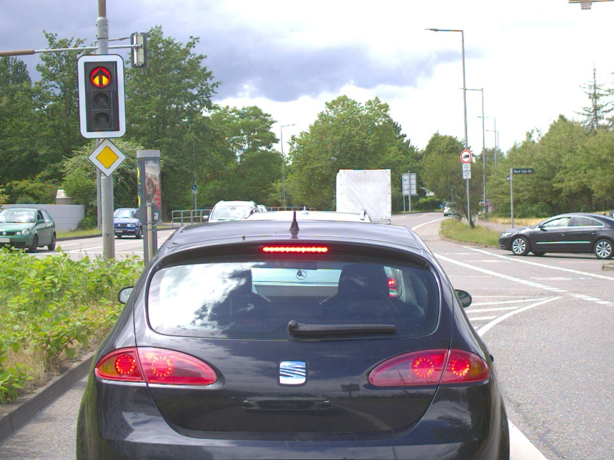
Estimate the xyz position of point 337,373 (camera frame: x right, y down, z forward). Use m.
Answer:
(0.11, 0.52, 4.82)

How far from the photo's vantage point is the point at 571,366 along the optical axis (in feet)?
41.9

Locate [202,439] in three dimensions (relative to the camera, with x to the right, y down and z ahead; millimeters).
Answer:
(-394, 781, 4937)

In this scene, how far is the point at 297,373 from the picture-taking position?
4831 millimetres

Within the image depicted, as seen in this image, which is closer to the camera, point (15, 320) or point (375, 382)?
point (375, 382)

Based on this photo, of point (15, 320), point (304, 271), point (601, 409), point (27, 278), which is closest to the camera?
point (304, 271)

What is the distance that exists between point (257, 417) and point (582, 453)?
4.23 meters

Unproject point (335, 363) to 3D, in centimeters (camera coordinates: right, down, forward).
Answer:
(11, 49, 488)

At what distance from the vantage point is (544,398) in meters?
10.7

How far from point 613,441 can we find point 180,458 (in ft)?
15.3

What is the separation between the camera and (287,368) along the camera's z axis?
4832mm

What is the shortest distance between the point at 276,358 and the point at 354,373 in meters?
0.31

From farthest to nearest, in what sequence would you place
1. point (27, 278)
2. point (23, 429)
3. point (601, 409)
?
point (27, 278), point (601, 409), point (23, 429)

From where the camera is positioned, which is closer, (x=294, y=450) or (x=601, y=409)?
(x=294, y=450)

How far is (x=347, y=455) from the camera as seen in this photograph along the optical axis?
15.4 feet

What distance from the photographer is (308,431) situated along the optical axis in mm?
4742

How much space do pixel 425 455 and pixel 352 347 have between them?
1.58 ft

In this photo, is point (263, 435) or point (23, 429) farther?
point (23, 429)

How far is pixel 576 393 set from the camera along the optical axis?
1094cm

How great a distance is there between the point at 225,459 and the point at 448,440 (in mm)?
834

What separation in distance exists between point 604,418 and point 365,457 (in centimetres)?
536

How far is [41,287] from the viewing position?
1444 cm

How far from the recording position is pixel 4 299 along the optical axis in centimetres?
1402
